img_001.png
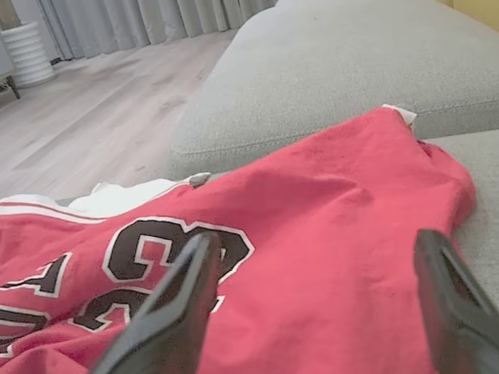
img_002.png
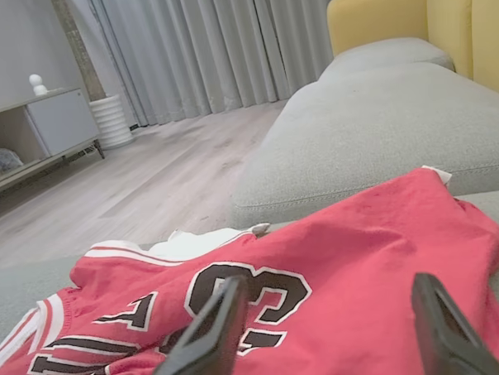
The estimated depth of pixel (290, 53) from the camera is 3.63 metres.
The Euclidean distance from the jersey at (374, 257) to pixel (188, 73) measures 3.85 metres.
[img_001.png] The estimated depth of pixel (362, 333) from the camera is 0.19 metres.
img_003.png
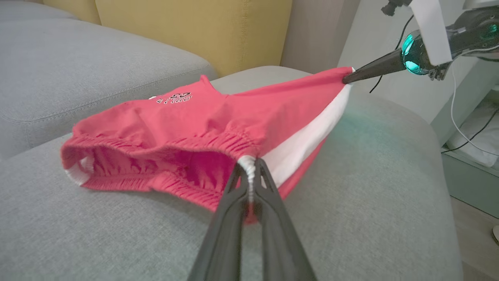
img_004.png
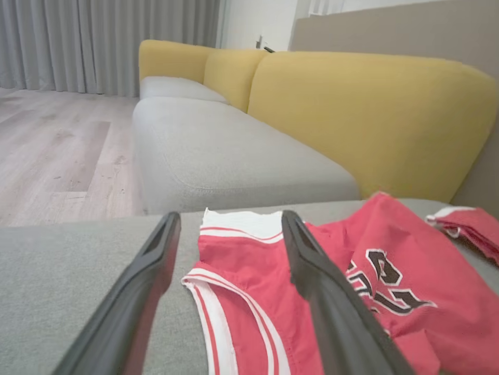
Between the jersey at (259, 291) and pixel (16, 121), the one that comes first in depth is the jersey at (259, 291).
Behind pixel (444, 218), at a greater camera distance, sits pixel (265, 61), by 1.03 metres.
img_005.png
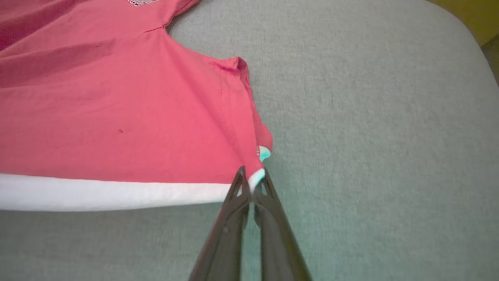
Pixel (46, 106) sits 0.17 metres from the camera.
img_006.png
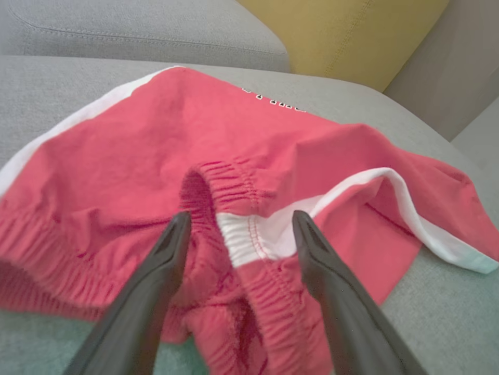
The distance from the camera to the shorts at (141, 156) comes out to 0.13 metres.
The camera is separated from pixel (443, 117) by 0.70 metres.
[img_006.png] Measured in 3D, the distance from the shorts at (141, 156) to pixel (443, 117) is 0.84 metres.
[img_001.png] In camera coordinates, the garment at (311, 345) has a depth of 0.19 metres.
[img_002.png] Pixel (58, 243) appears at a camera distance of 1.75 metres.
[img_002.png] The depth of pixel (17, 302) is 0.41 metres.
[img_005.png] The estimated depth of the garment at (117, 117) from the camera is 0.18 metres.
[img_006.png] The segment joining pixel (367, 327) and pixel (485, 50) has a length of 0.85 metres.
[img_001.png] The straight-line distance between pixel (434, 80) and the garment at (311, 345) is 0.51 metres.
